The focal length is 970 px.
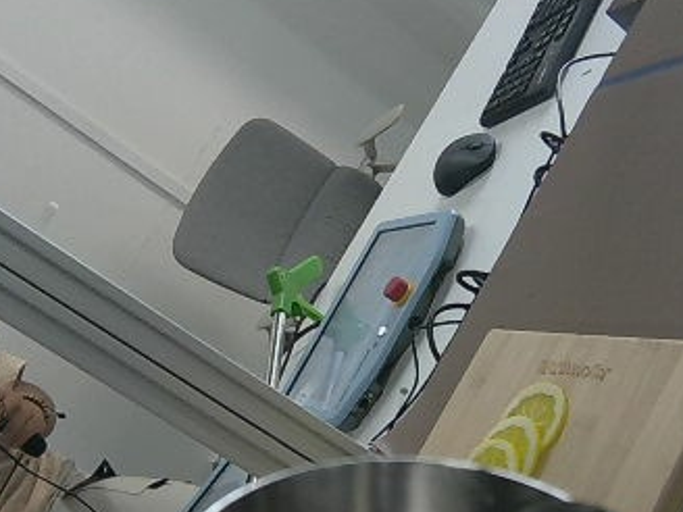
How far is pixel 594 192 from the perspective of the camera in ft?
2.412

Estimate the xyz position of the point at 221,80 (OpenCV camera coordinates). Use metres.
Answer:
(-0.340, -0.497, 2.779)

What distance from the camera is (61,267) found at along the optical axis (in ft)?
2.105

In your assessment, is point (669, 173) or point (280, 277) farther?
point (280, 277)

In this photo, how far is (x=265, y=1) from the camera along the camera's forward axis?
2847mm

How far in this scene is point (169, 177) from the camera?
8.825 ft

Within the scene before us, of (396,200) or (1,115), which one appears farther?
(1,115)

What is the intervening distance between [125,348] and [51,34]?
7.035ft

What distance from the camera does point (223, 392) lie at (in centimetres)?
67.7

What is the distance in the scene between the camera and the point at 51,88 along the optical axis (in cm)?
257.8

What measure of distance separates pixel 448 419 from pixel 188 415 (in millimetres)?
182

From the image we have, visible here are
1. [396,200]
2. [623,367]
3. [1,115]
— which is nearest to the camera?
[623,367]

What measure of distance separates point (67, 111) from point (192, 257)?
0.669 metres

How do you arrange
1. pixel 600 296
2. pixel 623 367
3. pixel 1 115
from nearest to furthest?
pixel 623 367 → pixel 600 296 → pixel 1 115

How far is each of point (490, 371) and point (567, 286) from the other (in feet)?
0.269

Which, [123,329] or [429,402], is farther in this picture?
[429,402]

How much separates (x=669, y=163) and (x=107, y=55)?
7.255 feet

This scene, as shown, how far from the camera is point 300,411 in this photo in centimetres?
69.5

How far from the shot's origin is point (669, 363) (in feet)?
1.697

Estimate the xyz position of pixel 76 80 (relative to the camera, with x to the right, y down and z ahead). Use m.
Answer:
(-0.712, -0.471, 2.614)

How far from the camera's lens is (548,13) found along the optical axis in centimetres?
133.5

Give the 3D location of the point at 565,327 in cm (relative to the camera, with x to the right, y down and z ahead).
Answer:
(15.0, 4.9, 65.4)

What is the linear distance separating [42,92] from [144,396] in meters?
2.082
